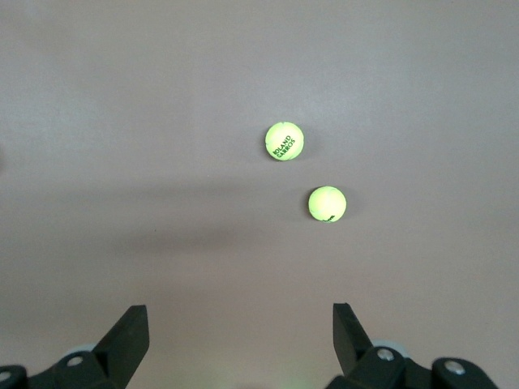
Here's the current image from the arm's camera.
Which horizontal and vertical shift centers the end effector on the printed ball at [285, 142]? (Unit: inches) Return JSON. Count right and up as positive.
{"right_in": 2.2, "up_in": 4.2}
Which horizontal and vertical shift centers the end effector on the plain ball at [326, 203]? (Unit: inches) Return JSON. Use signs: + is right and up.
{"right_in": 5.2, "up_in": 0.0}
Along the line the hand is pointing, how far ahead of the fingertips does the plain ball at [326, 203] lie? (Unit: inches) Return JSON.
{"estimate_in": 15.9}
